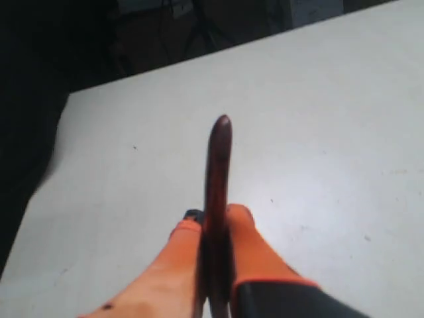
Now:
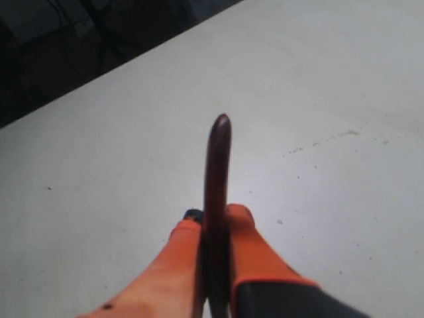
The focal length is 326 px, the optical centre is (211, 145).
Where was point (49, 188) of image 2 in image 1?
[134, 147]
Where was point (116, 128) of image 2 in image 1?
[205, 107]
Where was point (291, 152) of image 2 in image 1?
[393, 171]
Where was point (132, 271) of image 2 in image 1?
hidden
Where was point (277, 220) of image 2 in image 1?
[365, 237]
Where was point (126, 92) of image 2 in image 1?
[219, 75]
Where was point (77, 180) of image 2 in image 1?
[160, 147]
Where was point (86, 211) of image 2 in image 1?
[165, 176]
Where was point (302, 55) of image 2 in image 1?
[420, 74]
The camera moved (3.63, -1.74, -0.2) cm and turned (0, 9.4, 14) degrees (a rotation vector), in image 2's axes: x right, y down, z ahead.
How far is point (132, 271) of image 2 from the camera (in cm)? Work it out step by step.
Same point in image 1: hidden, so can't triangulate
Depth by eye ~ 29.9 cm
